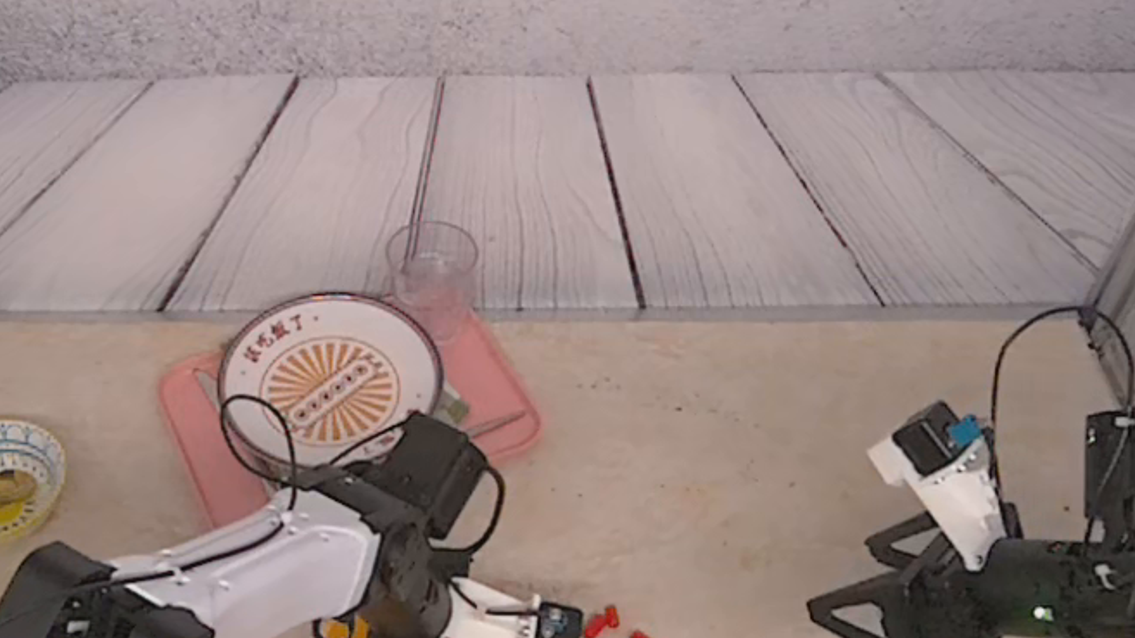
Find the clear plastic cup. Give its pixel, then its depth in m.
(432, 265), 1.223 m
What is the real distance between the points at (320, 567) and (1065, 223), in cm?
87.6
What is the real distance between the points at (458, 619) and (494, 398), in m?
0.328
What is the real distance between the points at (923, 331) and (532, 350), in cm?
37.2
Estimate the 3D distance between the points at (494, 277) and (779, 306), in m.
0.281
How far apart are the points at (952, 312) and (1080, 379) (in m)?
0.132
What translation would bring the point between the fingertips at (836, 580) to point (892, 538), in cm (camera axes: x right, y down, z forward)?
3.9, -2.6, 0.9
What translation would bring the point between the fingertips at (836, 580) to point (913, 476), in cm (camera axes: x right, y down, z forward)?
1.7, -7.1, -8.4
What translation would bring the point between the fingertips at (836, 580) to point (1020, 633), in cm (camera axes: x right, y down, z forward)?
7.2, 1.8, -10.0
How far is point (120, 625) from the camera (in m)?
0.578
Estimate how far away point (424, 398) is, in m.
1.140
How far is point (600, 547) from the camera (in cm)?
106.6
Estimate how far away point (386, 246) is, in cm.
118.2
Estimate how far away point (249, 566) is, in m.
0.632
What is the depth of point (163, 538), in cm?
107.5
